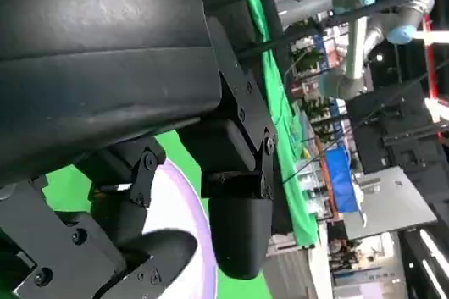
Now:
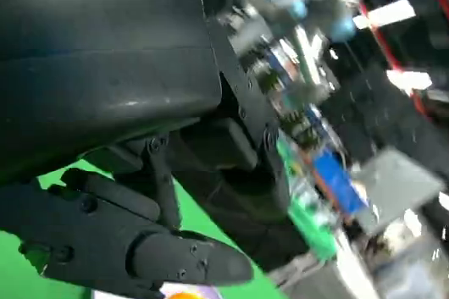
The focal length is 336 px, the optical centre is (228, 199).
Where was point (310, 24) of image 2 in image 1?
[374, 16]
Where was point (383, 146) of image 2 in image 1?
[392, 163]
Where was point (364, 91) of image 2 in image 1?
[395, 102]
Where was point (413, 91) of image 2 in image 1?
[440, 119]
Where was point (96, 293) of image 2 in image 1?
hidden
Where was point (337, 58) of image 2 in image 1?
[381, 60]
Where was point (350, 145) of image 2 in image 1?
[361, 151]
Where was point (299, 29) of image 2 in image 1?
[362, 16]
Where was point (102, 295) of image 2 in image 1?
hidden
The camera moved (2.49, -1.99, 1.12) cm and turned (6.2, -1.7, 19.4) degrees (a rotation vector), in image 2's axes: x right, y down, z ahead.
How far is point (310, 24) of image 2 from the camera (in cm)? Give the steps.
Match in image 1: (374, 16)
Lens distortion: small
With the camera's turn undone = (374, 16) rotated by (-6.2, 1.7, -19.4) degrees = (317, 22)
Disparity in x = 317 - 310 = 7 px, too small to triangulate
Estimated depth ~ 169.4 cm
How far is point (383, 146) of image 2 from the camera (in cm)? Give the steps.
Match in image 1: (392, 163)
Lens distortion: small
With the camera's turn undone = (392, 163) rotated by (-6.2, 1.7, -19.4) degrees = (387, 145)
Disparity in x = 387 - 383 = 4 px, too small to triangulate
Estimated depth ~ 230.5 cm
